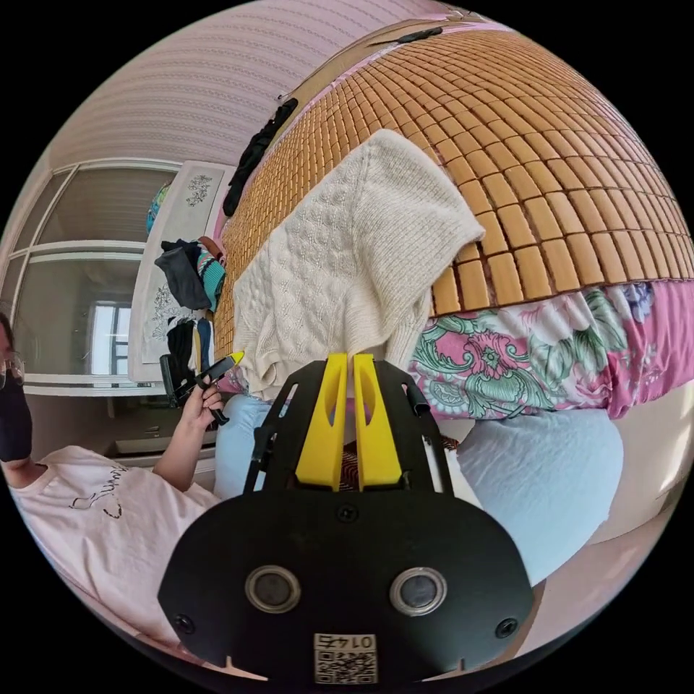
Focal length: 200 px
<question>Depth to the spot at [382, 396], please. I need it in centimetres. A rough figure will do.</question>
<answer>About 9 cm from the camera.</answer>
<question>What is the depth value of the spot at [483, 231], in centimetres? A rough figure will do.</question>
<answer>The spot at [483, 231] sits about 12 cm away.</answer>
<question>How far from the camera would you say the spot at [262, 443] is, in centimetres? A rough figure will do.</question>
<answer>The camera is 7 cm from the spot at [262, 443].</answer>
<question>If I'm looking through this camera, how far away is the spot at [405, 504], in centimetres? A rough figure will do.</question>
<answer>Its depth is about 4 cm.</answer>
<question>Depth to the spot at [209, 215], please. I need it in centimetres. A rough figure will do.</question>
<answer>About 106 cm.</answer>
